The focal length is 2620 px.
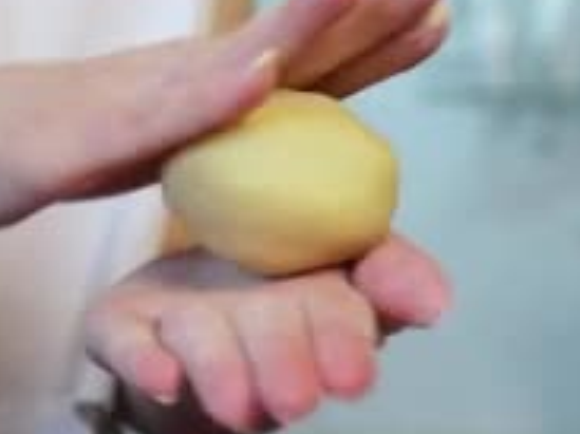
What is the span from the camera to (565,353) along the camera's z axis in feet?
6.97

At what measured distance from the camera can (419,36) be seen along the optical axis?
2.12 feet

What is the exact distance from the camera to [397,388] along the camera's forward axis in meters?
2.21

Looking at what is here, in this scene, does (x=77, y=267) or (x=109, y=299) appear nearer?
(x=109, y=299)

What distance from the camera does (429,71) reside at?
2.18m

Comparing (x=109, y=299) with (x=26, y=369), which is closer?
(x=109, y=299)

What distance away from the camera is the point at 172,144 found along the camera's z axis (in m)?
0.56

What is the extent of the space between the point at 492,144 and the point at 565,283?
13cm

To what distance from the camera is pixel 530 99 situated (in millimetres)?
2097

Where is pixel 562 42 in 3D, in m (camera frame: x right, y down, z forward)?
(0.21, -0.13, 2.04)

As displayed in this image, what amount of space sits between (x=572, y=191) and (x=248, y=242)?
1.52 m

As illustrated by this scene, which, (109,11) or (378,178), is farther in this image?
(109,11)

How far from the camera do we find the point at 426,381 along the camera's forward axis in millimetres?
2198

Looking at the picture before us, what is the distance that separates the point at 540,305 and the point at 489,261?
58mm

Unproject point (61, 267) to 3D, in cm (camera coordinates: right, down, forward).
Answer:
(-7, 1, 75)

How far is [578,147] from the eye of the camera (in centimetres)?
210

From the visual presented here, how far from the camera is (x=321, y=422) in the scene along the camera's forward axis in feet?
7.40

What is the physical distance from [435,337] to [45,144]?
1658 millimetres

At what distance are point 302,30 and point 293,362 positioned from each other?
7 centimetres

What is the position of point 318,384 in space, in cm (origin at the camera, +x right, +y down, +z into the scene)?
(1, 4, 55)

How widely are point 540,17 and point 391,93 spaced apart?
17cm
